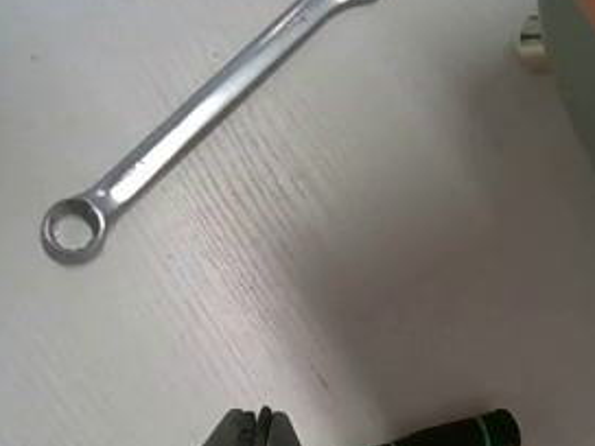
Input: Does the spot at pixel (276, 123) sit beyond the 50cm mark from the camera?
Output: no
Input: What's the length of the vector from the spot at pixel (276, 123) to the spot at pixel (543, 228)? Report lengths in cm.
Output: 11.9cm
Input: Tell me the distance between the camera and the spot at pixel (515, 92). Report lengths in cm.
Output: 37.6cm
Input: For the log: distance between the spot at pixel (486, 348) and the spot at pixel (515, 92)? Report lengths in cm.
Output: 11.2cm
